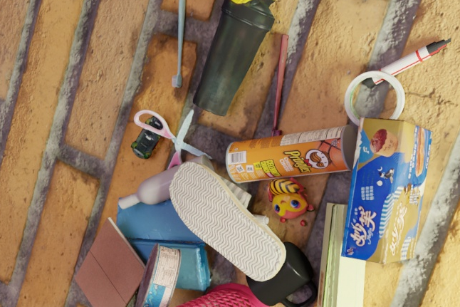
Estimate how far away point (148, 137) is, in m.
1.259
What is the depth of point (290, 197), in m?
1.088
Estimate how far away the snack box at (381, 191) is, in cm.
97.9
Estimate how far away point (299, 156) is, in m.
1.067
